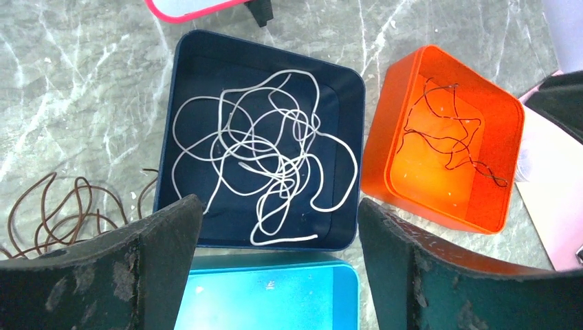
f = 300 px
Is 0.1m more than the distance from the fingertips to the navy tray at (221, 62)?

No

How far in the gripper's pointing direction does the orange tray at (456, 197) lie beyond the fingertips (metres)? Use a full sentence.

In the pointing direction, the distance still to close between the jaws and the orange tray at (456, 197) is 0.15m.

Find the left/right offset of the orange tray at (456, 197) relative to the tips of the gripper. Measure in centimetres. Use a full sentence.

Relative to the jaws, the side-to-side position of the orange tray at (456, 197) is 23cm right.

